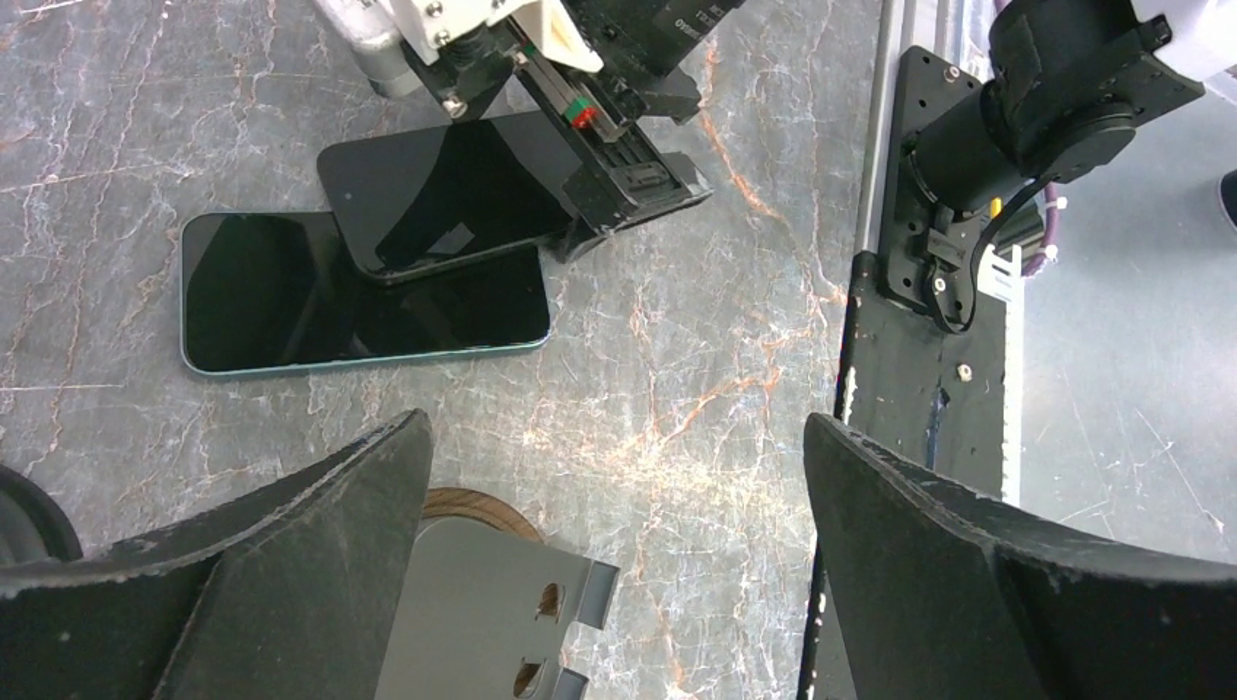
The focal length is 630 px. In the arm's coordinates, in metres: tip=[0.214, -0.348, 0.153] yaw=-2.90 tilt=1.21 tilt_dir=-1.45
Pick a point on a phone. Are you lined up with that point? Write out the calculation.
Phone: pixel (280, 306)
Going straight down, the gripper lands at: (524, 489)
Gap right in the image ≈ -0.105 m
Gap up in the image ≈ 0.069 m
Image right, in the arm's axes = (cos(yaw), sin(yaw)) = (cos(-2.90), sin(-2.90)) = (-0.971, -0.239)
Image up, in the arm's axes = (-sin(yaw), cos(yaw)) = (0.239, -0.971)
Move = gap right · image right + gap up · image up = -0.105 · (-0.971, -0.239) + 0.069 · (0.239, -0.971) = (0.118, -0.042) m
New position = tip + move = (0.214, -0.348) + (0.118, -0.042) = (0.332, -0.390) m
Length of the move = √(0.118² + (-0.042)²) = 0.125 m
Lined up (within 0.02 m)? 0.125 ≥ 0.02, so no
